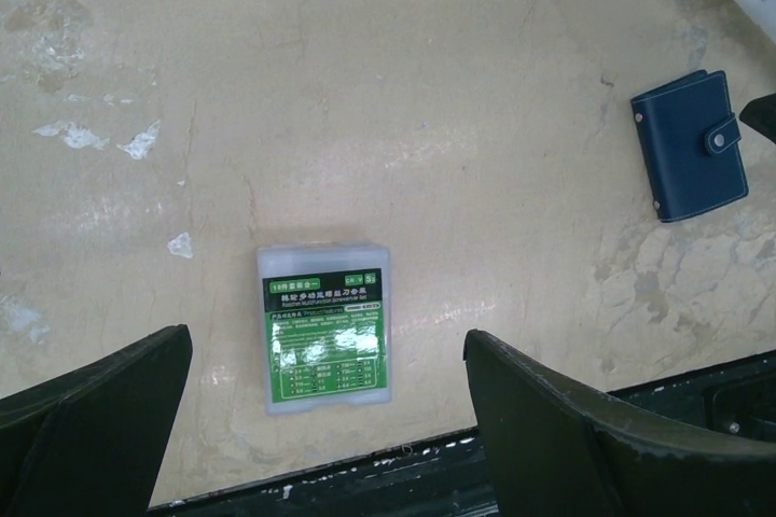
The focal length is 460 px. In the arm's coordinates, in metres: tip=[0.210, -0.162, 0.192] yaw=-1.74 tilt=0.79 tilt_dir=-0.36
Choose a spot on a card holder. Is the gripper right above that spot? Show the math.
Card holder: at (688, 129)
Spot straight below the gripper: (293, 285)
Gap right in the image ≈ 0.310 m
Gap up in the image ≈ 0.116 m
Image right, in the arm's axes = (cos(yaw), sin(yaw)) = (cos(-1.74), sin(-1.74)) = (-0.168, -0.986)
Image up, in the arm's axes = (-sin(yaw), cos(yaw)) = (0.986, -0.168)
Move = gap right × image right + gap up × image up = 0.310 × (-0.168, -0.986) + 0.116 × (0.986, -0.168) = (0.062, -0.325) m
Target = tip + move = (0.210, -0.162) + (0.062, -0.325) = (0.272, -0.487) m
Length of the move = √(0.062² + (-0.325)²) = 0.331 m
Lined up (within 0.02 m)? 0.331 ≥ 0.02, so no
